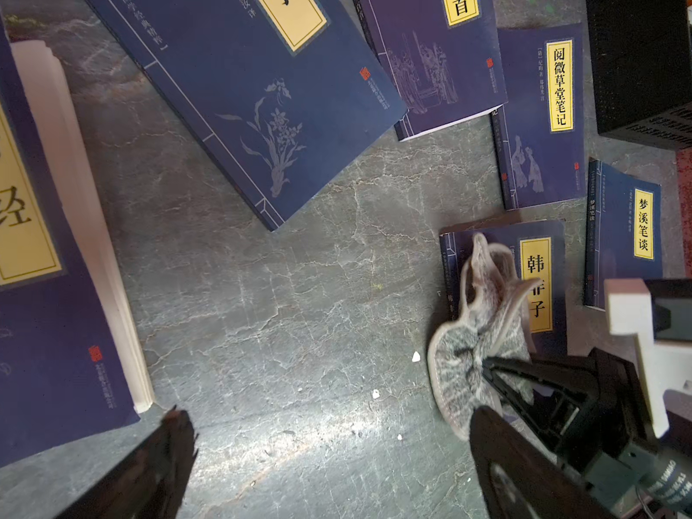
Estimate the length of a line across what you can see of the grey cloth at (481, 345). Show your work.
Real span ≈ 14.5 cm
Edge pixels: (449, 424), (514, 266)
Apparent span = sqrt((514 - 449)^2 + (424 - 266)^2) = 171 px
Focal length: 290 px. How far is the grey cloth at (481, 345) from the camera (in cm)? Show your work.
Distance from the camera = focal length * real span / apparent span = 290 * 14.5 / 171 = 24.6 cm
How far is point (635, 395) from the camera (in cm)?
21.0
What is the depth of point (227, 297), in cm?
19.8
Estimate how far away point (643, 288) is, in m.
0.191
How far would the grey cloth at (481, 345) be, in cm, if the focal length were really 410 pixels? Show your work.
Distance from the camera = focal length * real span / apparent span = 410 * 14.5 / 171 = 34.8 cm
